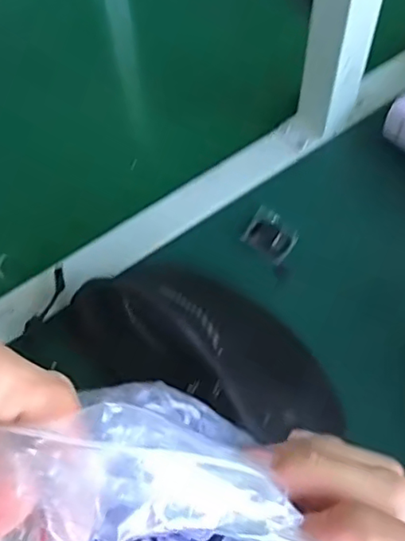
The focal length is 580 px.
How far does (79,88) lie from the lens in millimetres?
985

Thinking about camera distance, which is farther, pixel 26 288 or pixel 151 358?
pixel 26 288

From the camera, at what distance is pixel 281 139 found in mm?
585

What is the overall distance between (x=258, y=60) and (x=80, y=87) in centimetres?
32.3

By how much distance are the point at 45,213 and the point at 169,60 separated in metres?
0.35

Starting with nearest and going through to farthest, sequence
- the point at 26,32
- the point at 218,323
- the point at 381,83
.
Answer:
the point at 218,323 < the point at 381,83 < the point at 26,32

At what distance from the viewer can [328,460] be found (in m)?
0.17

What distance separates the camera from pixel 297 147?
0.58 meters

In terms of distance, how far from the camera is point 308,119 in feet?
1.92

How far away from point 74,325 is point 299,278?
0.713 ft

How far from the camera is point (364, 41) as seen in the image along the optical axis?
20.22 inches

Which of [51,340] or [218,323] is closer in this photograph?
[51,340]

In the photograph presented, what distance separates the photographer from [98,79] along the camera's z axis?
0.99 metres

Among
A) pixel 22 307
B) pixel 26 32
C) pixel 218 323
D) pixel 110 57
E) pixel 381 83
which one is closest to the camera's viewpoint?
pixel 22 307

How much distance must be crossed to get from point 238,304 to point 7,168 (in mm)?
607

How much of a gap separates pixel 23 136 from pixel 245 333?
24.12 inches

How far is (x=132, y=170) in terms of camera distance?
1.13 metres

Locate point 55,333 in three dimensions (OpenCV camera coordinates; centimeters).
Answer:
(-11.9, 5.2, 47.0)

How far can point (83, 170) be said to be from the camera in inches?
42.68

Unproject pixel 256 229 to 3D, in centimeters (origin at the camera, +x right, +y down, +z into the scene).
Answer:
(5.0, -3.7, 53.2)

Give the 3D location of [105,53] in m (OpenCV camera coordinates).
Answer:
(-0.154, -0.343, 0.960)

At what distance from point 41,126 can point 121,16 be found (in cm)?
22.0

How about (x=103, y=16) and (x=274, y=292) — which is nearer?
(x=274, y=292)
